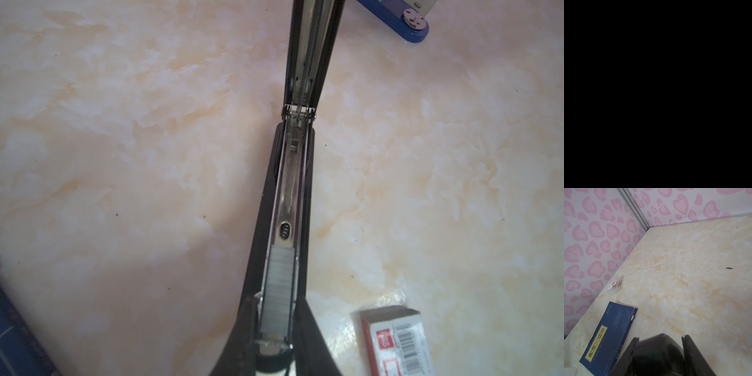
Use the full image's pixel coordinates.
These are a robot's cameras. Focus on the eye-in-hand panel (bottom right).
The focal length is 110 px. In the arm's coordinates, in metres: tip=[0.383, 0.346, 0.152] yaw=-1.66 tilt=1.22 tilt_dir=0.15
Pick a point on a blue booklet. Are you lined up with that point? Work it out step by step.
Blue booklet: at (609, 334)
Spot straight below the gripper: (658, 342)
Gap right in the picture ~ -0.254 m
Gap up in the picture ~ 0.068 m
Picture right, in the arm's axes = (cos(yaw), sin(yaw)) = (cos(-1.66), sin(-1.66)) = (-0.089, -0.996)
Picture up, in the arm's axes = (-sin(yaw), cos(yaw)) = (0.996, -0.089)
Move = gap right * picture right + gap up * picture up = -0.254 * (-0.089, -0.996) + 0.068 * (0.996, -0.089) = (0.090, 0.247) m
Goal = tip + move = (0.383, 0.346) + (0.090, 0.247) = (0.473, 0.593) m
Distance to move = sqrt(0.090**2 + 0.247**2) = 0.263 m
Lined up (within 0.02 m)? 0.263 >= 0.02, so no
